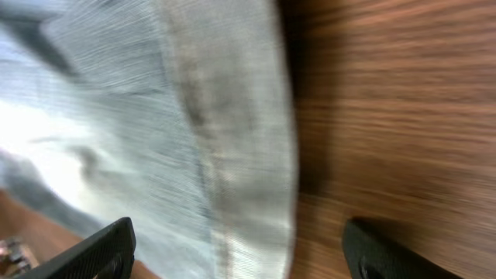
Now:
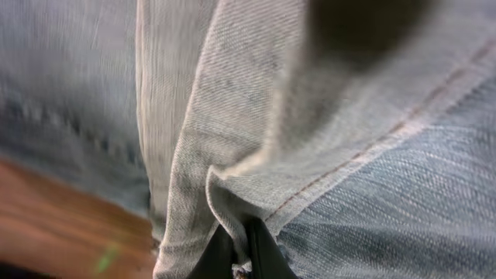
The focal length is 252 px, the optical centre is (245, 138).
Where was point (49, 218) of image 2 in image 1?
[66, 240]
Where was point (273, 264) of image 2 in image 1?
on the gripper
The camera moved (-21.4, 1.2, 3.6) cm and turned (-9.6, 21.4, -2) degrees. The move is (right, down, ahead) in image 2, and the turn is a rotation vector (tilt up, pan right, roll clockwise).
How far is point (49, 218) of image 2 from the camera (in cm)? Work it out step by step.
Same point in image 1: (66, 240)
Lens distortion: small
Corrected for the turn = (66, 240) rotated by (9.6, -21.4, 2) degrees = (-121, 218)
Disparity in x = -121 - 49 = -170 px
Pixels from centre = -121 - 245 = -366 px
Depth = (focal length × move right - pixels from centre × move ahead) / disparity = (252 × (-21.4) - (-366) × 3.6) / (-170) = (-5392.8 - (-1317.6)) / (-170) = -4075.2 / (-170) = 24.0 cm
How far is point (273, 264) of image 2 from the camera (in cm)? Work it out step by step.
Same point in image 1: it moves with the camera, so can't triangulate
Depth ≈ 6.1 cm
